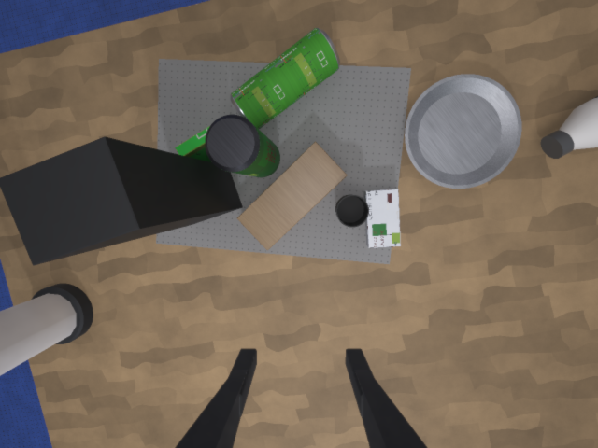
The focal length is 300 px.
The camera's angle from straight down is 8 deg.
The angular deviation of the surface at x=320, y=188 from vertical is 90 deg.
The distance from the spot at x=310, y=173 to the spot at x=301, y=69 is 119mm.
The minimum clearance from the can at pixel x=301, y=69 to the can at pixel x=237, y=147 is 6mm.
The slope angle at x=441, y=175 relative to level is 29 deg.
